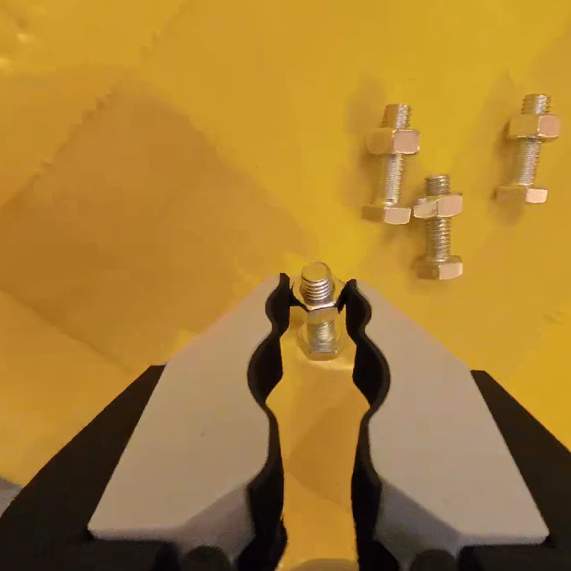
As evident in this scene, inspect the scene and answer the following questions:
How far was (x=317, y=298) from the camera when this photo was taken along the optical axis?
133 millimetres

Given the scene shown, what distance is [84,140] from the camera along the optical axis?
13.6cm

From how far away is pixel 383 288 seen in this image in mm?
170

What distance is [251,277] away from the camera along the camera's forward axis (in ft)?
0.514

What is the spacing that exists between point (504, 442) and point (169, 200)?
0.383 feet

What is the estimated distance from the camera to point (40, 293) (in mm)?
142

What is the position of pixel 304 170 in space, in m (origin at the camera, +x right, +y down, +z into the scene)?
(0.007, -0.037, 0.152)

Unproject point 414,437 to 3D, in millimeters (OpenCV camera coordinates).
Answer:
(23, 28, 75)

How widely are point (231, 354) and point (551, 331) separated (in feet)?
0.531

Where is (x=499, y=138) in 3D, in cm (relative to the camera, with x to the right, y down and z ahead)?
(8.2, -5.4, 16.6)

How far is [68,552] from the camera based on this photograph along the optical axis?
0.060m

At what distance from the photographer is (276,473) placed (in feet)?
0.241

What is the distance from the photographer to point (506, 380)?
0.629 ft

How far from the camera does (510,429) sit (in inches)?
2.97
